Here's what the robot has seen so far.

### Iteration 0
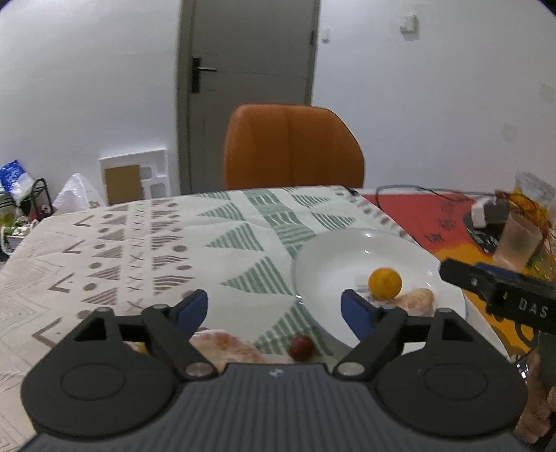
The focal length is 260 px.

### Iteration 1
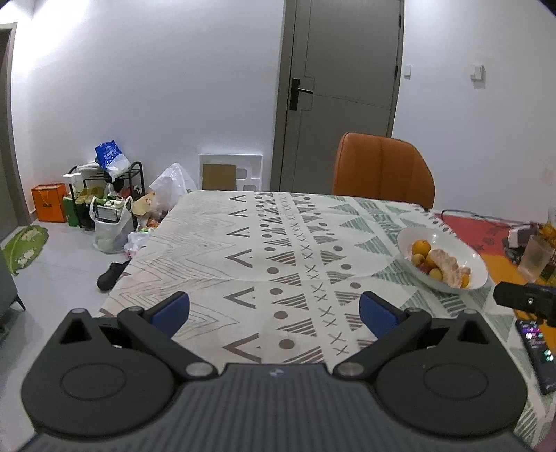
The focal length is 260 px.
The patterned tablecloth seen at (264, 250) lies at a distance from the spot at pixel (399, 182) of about 78.2 cm.
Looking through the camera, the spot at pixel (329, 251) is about 45.7 cm away.
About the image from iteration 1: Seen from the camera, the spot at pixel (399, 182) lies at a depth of 96.9 cm.
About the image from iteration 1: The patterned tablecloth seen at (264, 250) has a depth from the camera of 44.2 cm.
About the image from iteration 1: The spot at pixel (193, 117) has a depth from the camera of 165.1 cm.
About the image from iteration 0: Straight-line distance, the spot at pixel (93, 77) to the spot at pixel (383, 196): 168.2 cm.
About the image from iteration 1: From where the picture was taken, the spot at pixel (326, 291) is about 37.6 cm away.
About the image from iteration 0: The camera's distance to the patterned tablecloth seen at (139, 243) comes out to 33.9 cm.
